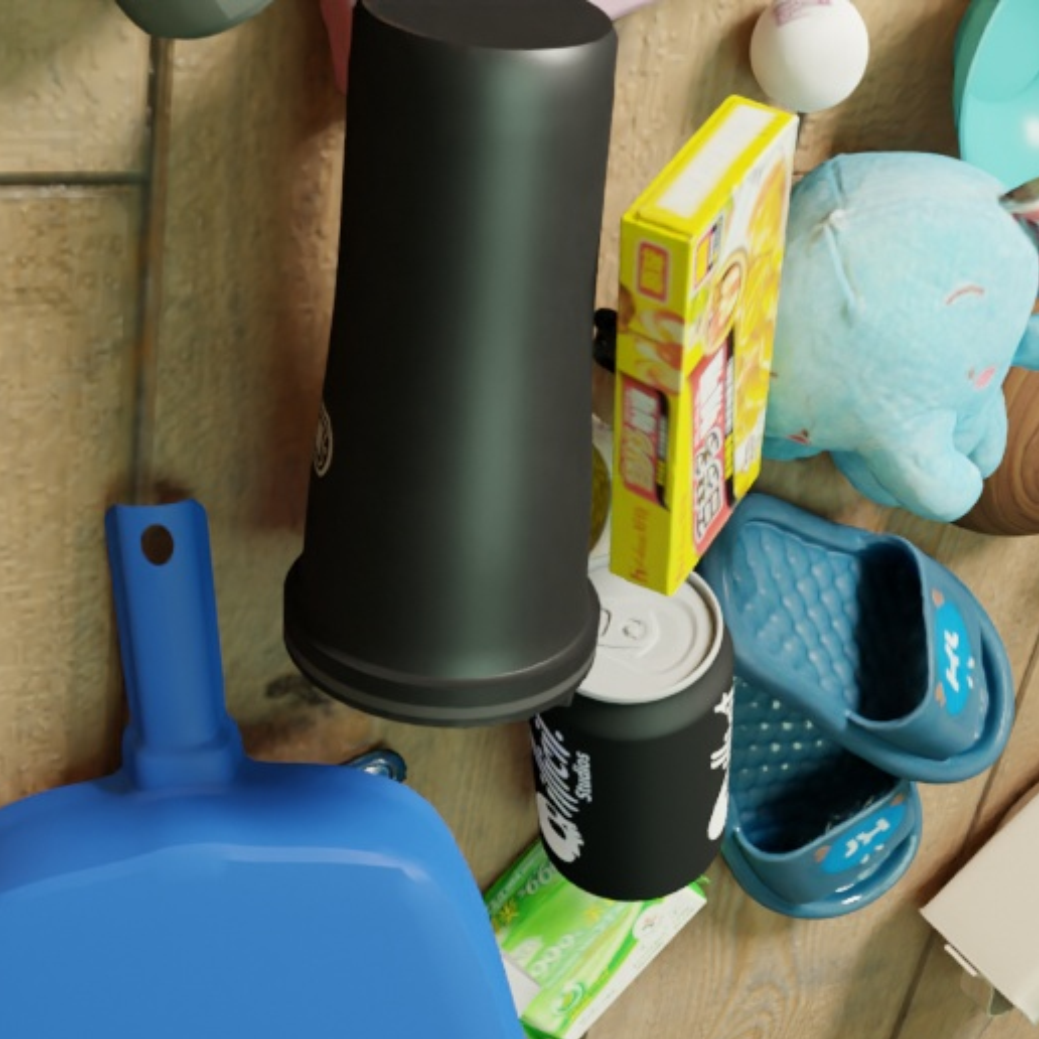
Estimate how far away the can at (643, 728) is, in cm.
74.0
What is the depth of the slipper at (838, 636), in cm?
79.9
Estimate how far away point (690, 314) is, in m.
0.59
